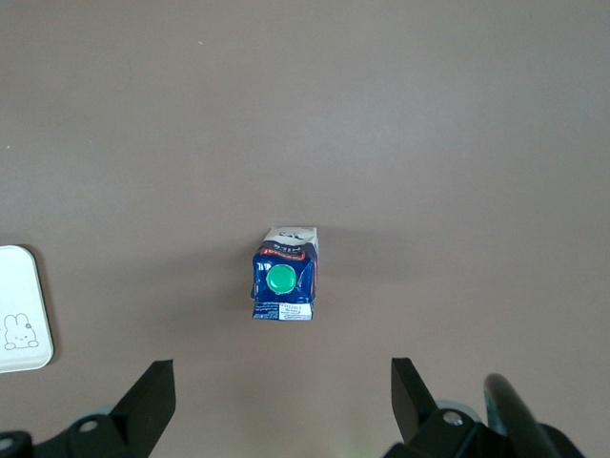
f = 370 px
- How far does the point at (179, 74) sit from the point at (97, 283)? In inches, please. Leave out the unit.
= 14.8
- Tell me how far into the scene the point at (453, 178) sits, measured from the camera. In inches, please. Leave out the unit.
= 23.4
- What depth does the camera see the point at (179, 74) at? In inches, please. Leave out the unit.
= 22.8
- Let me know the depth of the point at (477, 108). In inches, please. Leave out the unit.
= 22.8
